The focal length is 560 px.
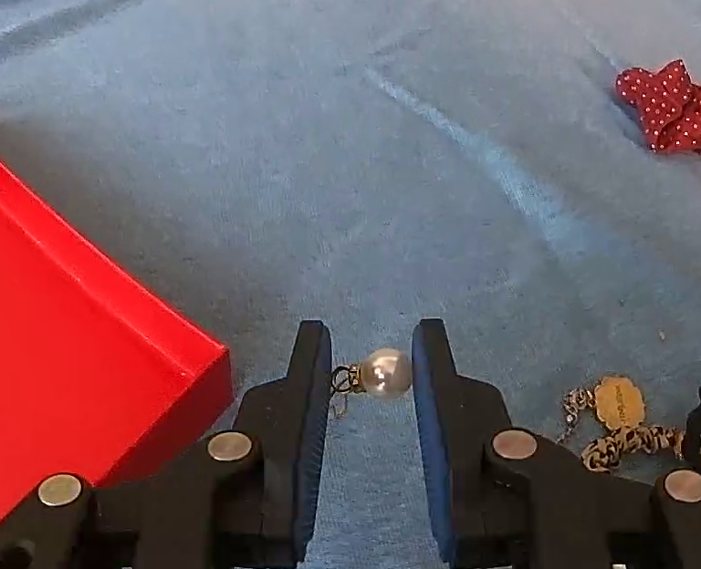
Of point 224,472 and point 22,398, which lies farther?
point 22,398

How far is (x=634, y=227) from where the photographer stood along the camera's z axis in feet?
0.836

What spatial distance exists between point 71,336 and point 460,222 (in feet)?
0.557

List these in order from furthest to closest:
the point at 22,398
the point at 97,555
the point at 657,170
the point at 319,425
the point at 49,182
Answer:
the point at 657,170
the point at 49,182
the point at 22,398
the point at 319,425
the point at 97,555

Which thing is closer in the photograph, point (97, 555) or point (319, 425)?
point (97, 555)

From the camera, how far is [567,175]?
27.3cm

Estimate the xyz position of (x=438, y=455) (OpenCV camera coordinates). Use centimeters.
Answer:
(1.4, 2.8, 8.7)

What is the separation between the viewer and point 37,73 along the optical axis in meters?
0.284

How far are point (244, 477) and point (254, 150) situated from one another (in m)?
0.207

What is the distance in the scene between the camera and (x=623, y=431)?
0.610 ft

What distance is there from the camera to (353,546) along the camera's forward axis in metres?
0.161

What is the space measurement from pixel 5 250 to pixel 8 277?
0.015m

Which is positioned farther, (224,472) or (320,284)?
(320,284)

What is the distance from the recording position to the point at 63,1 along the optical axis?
33.5cm

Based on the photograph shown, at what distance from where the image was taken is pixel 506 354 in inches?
8.23

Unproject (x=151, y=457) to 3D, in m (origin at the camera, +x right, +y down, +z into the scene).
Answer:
(-0.056, 0.051, 0.147)

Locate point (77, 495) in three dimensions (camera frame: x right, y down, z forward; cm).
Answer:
(-4.0, 3.2, 7.1)

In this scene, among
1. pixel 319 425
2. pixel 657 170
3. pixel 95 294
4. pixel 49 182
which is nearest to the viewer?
pixel 319 425

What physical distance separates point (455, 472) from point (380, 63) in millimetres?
289

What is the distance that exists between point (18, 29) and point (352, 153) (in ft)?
0.825

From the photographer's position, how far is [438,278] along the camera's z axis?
0.228 meters

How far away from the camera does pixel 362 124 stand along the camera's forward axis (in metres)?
0.282

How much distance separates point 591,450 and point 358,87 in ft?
0.742
